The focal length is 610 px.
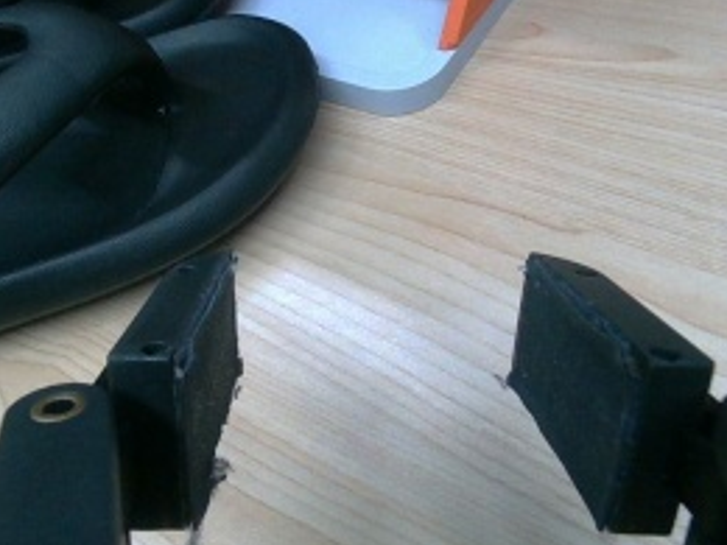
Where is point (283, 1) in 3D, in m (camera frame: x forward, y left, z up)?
(0.276, 0.037, 0.124)

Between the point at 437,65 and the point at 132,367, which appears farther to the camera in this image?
the point at 437,65

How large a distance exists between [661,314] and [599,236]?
31 mm

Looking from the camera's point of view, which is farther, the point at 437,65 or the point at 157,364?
the point at 437,65

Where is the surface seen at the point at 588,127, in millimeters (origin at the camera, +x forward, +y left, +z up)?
(221, -79, 51)

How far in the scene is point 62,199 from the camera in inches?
8.01

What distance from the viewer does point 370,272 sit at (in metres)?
0.195

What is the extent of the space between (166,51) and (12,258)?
0.109 m

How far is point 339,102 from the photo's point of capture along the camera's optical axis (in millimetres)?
243

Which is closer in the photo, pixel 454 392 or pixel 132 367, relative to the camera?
pixel 132 367

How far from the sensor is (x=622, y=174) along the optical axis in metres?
0.207

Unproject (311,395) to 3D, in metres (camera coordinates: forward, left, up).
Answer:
(0.172, 0.015, -0.035)

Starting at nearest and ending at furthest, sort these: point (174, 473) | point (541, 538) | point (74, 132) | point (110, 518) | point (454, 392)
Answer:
point (110, 518)
point (174, 473)
point (541, 538)
point (454, 392)
point (74, 132)

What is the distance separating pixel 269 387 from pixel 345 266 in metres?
0.047

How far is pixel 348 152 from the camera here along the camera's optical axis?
8.96 inches

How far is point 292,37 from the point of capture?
233mm

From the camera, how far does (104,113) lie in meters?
0.224

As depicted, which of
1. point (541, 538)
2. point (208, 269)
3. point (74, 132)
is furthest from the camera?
point (74, 132)

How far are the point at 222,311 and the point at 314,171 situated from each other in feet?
0.456

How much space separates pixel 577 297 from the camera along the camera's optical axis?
3.45 inches

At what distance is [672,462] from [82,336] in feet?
0.573

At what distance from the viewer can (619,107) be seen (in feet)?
0.737
